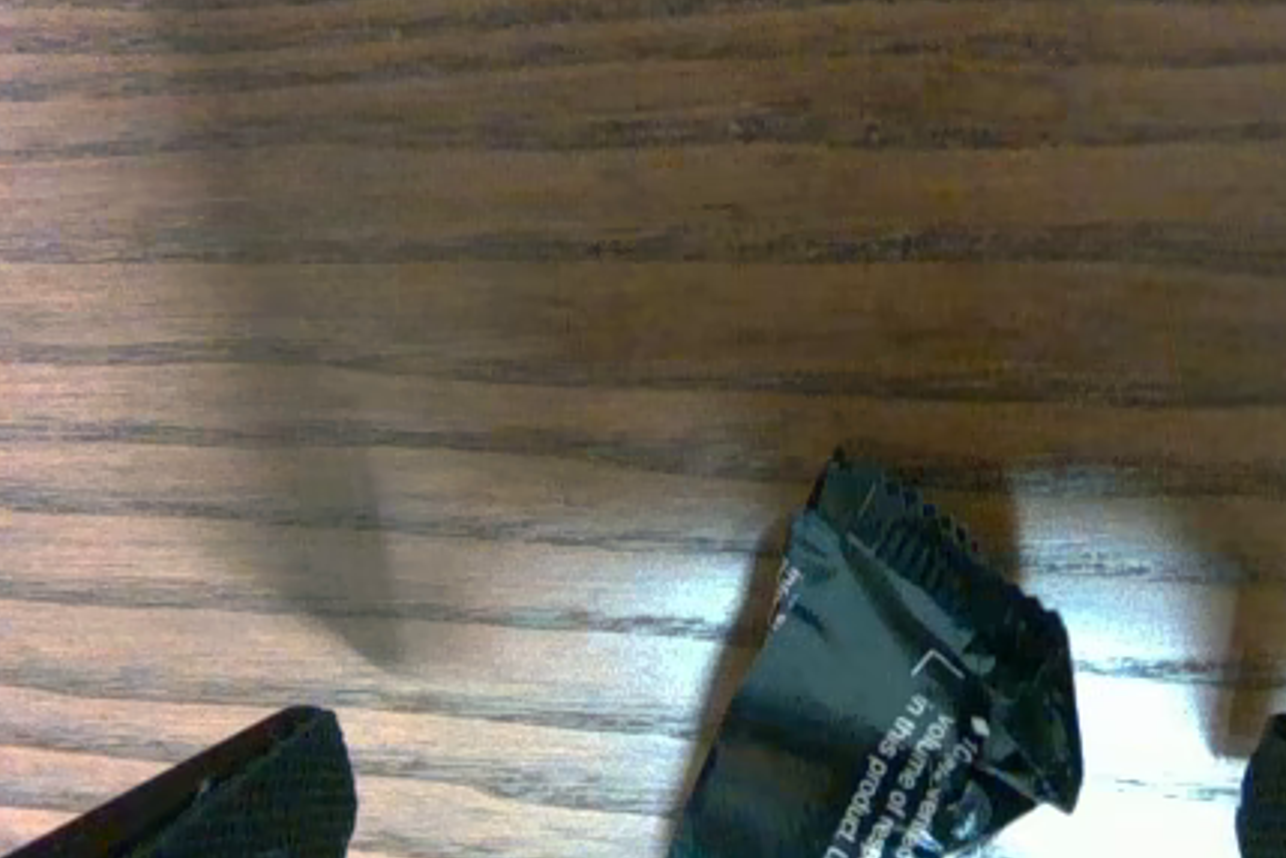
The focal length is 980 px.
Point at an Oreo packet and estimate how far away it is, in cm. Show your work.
Location: (894, 739)
Edges: (733, 702), (1021, 813)
Size in pixels = sqrt((1021 - 733)**2 + (813 - 702)**2) = 309 px
Real size ~ 2.7 cm
Distance from the camera = focal length * real size / size in pixels = 980 * 2.7 / 309 = 8.6 cm
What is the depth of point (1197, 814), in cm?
10.2
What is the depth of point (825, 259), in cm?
8.6
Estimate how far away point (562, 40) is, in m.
0.082
